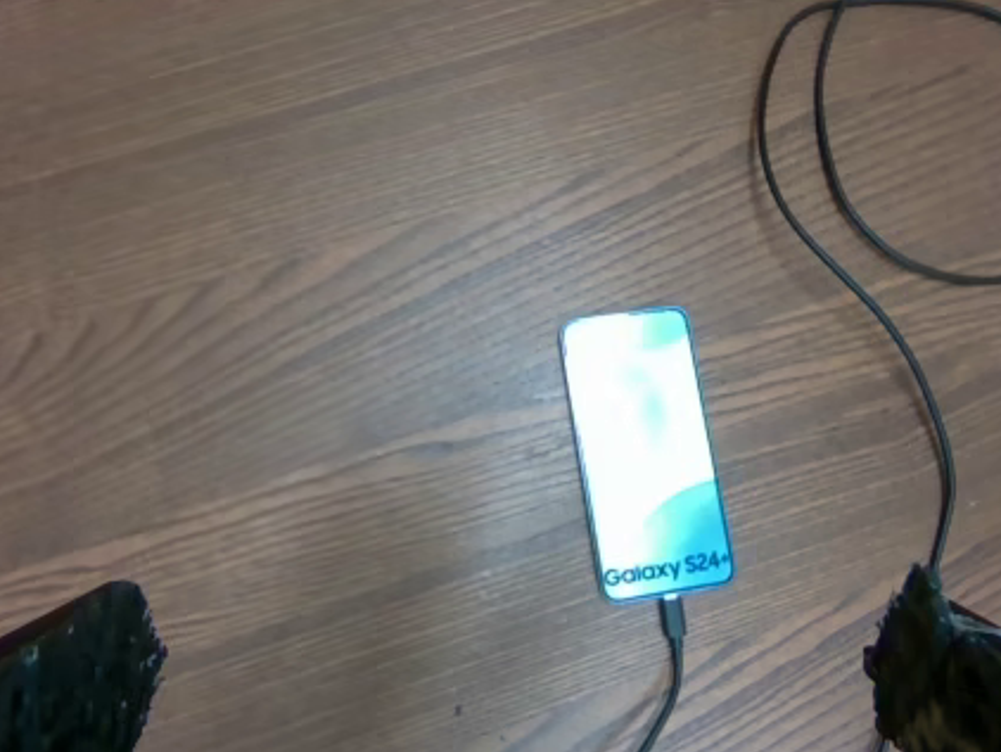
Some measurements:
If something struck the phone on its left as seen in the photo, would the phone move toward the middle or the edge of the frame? the edge
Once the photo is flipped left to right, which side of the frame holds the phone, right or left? left
